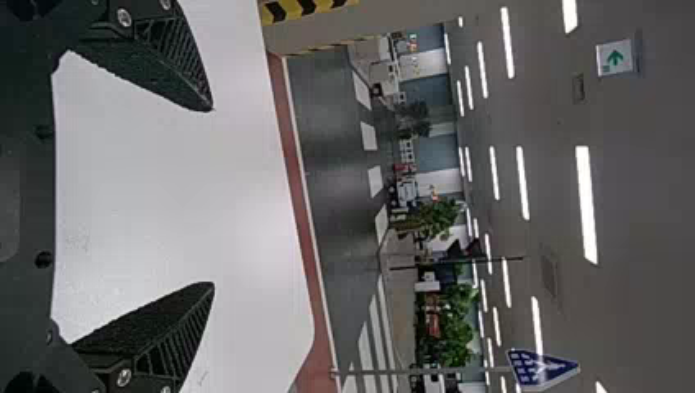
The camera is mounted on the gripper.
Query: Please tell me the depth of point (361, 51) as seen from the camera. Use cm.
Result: 673.4 cm
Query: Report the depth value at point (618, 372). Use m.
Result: 3.627 m
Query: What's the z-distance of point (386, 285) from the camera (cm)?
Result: 704.6 cm
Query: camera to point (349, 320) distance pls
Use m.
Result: 4.111 m
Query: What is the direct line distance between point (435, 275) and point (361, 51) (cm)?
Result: 811.8 cm
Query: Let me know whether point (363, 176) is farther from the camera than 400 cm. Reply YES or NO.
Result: YES
